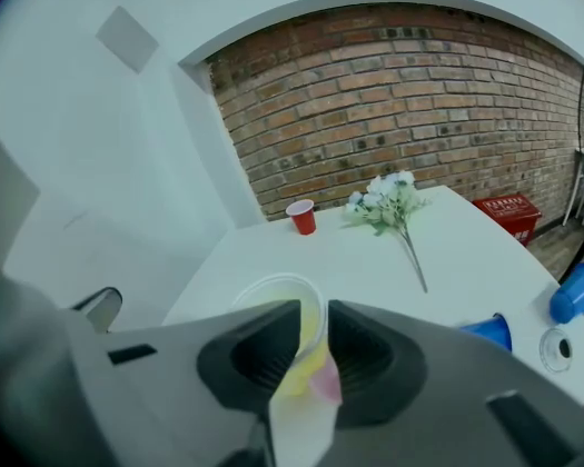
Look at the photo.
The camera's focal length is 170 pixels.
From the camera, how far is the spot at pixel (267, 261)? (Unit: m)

I'd estimate 0.415 m.

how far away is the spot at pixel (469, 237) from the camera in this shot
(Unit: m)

The depth is 0.226 m.

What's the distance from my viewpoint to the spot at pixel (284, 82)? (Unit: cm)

About 47.9 cm.

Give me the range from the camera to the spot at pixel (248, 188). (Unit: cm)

That's 73.9 cm.

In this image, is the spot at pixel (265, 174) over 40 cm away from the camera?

Yep

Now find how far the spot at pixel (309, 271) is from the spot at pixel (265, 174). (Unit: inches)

~20.3 in

